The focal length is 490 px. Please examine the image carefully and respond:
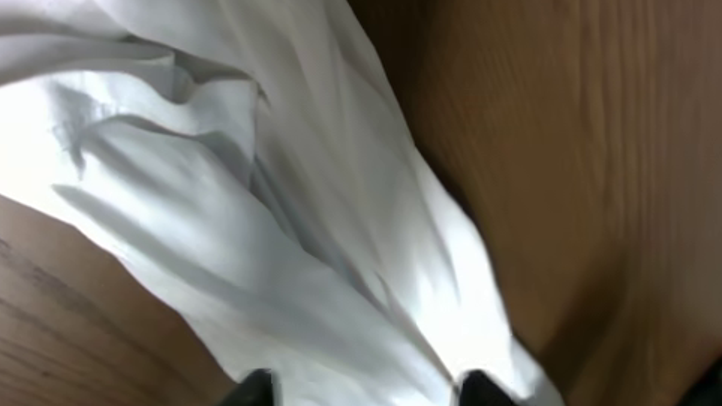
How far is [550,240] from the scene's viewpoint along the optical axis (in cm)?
33.8

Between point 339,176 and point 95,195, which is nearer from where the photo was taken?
point 95,195

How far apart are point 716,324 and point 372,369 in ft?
1.862

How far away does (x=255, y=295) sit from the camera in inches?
8.61

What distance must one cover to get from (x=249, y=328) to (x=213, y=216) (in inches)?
2.37

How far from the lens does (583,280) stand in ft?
1.268

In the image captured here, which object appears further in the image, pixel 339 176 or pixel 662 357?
pixel 662 357

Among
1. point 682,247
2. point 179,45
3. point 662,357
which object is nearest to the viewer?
point 179,45

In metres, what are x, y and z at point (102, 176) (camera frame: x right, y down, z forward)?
(-0.091, -0.009, 0.172)

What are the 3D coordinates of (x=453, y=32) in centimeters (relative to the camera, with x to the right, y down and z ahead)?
(4.2, -7.8, 22.5)

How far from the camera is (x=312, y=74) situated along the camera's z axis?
0.656 feet

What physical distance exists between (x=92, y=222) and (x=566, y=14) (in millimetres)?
243

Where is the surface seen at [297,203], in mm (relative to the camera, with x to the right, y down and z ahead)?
(-29, 0, 220)

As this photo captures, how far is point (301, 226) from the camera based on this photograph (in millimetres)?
226

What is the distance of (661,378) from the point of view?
23.46 inches

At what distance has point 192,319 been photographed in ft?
0.711

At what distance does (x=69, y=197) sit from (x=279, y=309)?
10.0 cm

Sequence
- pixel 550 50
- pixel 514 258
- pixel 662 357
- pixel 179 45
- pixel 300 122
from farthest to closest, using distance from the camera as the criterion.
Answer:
pixel 662 357 > pixel 514 258 > pixel 550 50 > pixel 300 122 > pixel 179 45

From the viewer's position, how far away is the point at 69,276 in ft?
0.618

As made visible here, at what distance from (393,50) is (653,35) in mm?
187

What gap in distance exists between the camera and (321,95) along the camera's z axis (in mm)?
205

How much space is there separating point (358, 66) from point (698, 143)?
0.318 metres

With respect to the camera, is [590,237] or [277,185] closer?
[277,185]
